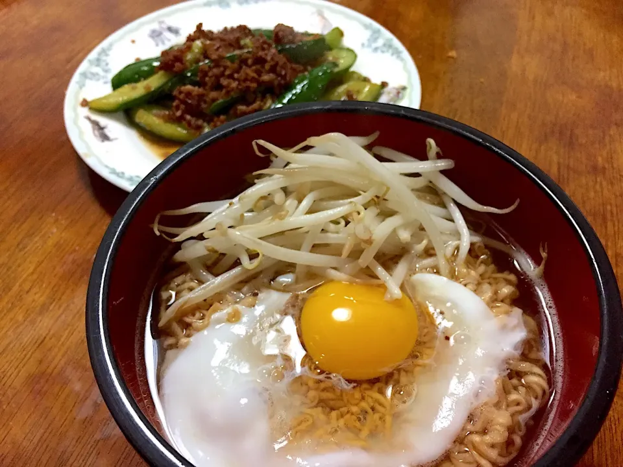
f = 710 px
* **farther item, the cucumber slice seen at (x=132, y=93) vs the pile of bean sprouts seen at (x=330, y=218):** the cucumber slice
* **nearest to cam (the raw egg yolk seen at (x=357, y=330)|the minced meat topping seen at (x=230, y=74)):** the raw egg yolk
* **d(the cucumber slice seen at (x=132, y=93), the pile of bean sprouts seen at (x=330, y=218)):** 15.3 centimeters
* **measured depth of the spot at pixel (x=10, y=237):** 28.4 centimeters
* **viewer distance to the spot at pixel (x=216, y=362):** 23.6 centimeters
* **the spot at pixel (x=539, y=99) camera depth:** 33.1 centimeters
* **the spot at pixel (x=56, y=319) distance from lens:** 26.1 centimeters
